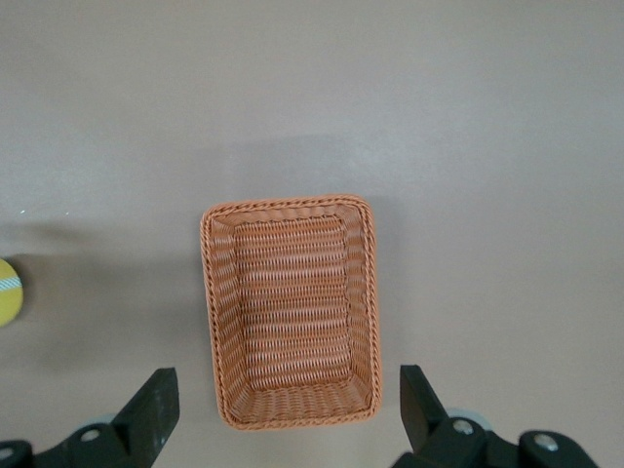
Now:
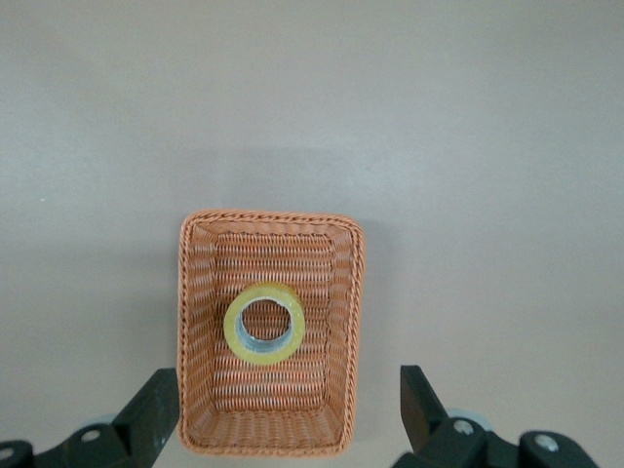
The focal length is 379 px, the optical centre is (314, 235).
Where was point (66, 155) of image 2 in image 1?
[84, 169]
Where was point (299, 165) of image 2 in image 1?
[302, 152]
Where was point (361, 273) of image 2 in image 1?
[373, 247]
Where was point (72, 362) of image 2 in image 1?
[114, 360]
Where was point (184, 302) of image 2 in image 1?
[211, 292]
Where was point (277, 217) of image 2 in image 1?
[288, 203]
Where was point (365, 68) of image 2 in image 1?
[354, 51]
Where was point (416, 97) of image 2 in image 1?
[406, 72]
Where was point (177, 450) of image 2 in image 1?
[222, 429]
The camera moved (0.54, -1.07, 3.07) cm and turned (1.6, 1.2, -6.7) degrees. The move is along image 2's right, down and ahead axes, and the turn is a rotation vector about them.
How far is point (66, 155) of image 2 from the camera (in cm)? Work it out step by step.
In image 1: (84, 169)
Lens distortion: small
Corrected for the turn = (84, 169) rotated by (-1.6, -1.2, 6.7) degrees = (83, 152)
Shift in x = 83 - 66 = 17 px
Pixels from centre = 83 - 314 = -231 px
Depth = (focal length * move right - pixels from centre * move ahead) / shift = (379 * 0.54 - (-231) * 3.07) / 17 = (204.66 - (-709.17)) / 17 = 913.83 / 17 = 53.8 cm
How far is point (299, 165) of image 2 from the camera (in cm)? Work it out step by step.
In image 1: (302, 152)
Lens distortion: small
Corrected for the turn = (302, 152) rotated by (-1.6, -1.2, 6.7) degrees = (303, 162)
Shift in x = 303 - 299 = 4 px, too small to triangulate
Depth ~ 54.5 cm
